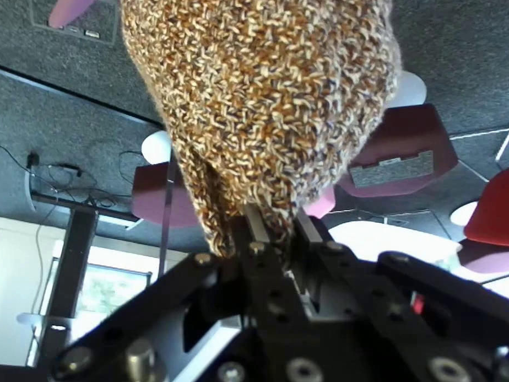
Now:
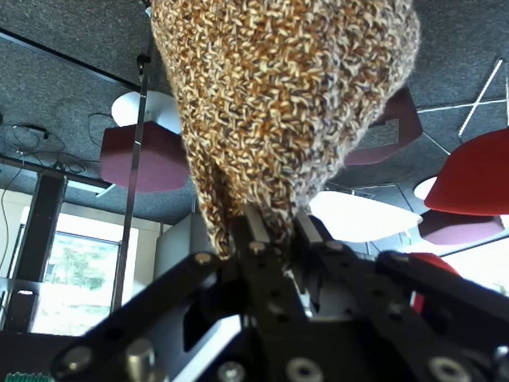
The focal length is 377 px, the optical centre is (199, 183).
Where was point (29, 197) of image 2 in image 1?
[62, 231]
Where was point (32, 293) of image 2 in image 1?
[65, 328]
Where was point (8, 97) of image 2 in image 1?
[44, 139]
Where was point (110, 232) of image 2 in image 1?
[140, 264]
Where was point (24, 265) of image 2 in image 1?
[59, 301]
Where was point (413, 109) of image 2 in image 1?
[446, 137]
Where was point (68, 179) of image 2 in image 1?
[99, 214]
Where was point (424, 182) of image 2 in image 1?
[462, 208]
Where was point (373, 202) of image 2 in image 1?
[407, 230]
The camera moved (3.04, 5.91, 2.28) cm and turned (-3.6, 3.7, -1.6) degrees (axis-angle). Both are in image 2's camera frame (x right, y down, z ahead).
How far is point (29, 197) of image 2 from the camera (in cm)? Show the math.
In image 1: (62, 231)
Lens distortion: small
Corrected for the turn = (62, 231) rotated by (3.6, -3.7, 1.6) degrees = (34, 204)
Parallax in y = 204 - 197 = 7 px, too small to triangulate
Estimated depth ≈ 323.9 cm
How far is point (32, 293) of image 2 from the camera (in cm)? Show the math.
In image 1: (65, 328)
Lens distortion: small
Corrected for the turn = (65, 328) rotated by (3.6, -3.7, 1.6) degrees = (36, 301)
Parallax in y = 301 - 293 = 8 px, too small to triangulate
Estimated depth ≈ 234.5 cm
